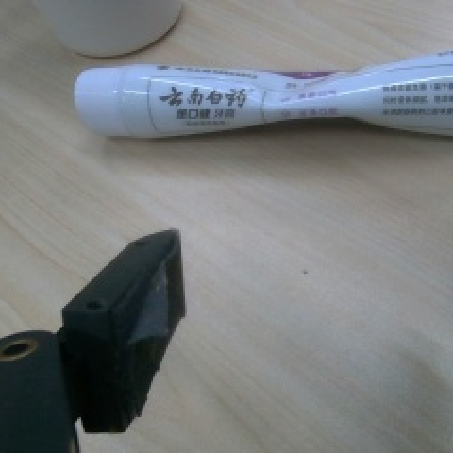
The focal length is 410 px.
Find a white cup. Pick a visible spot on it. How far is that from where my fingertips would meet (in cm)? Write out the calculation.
Where the fingertips would meet: at (316, 250), depth ≈ 11.2 cm
White cup: at (102, 27), depth ≈ 19.4 cm
Forward = object depth - fingertip depth = 19.4 - 11.2 = 8.2 cm
Right of the fingertips ≈ -9.5 cm
Down from the fingertips ≈ -10.1 cm
Distance = √(forward² + right² + down²) = √(8.2² + (-9.5)² + (-10.1)²) = 16.1 cm
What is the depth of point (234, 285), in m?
0.141
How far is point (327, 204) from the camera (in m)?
0.155
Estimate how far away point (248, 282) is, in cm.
14.2
